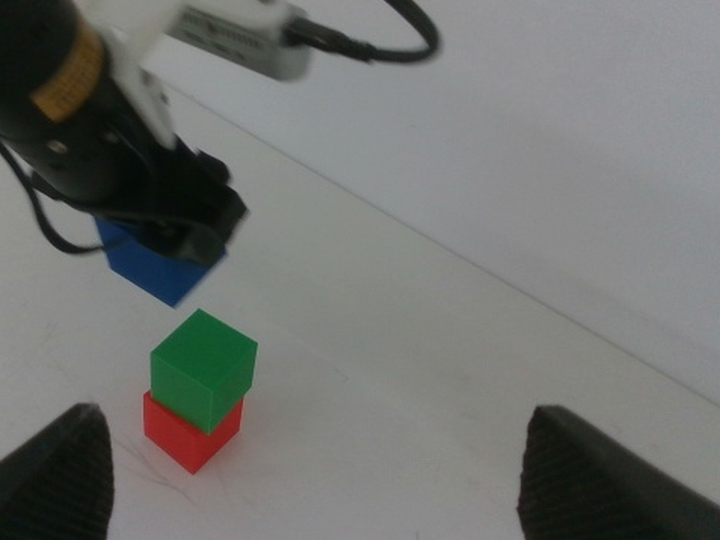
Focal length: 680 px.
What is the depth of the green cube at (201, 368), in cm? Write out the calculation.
True span ≈ 7.0 cm
Opposite edges: (172, 411), (231, 327)
Span in the image = √((231 - 172)² + (411 - 327)²) = 103 px
Depth = focal length × true span / span in the image = 680 × 7.0 / 103 = 46.2 cm
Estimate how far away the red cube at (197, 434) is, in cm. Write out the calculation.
True span ≈ 6.1 cm
Opposite edges: (145, 430), (230, 437)
Span in the image = √((230 - 145)² + (437 - 430)²) = 85 px
Depth = focal length × true span / span in the image = 680 × 6.1 / 85 = 48.8 cm
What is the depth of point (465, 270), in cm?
68.2
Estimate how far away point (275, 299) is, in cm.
61.7
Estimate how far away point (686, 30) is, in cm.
48.1
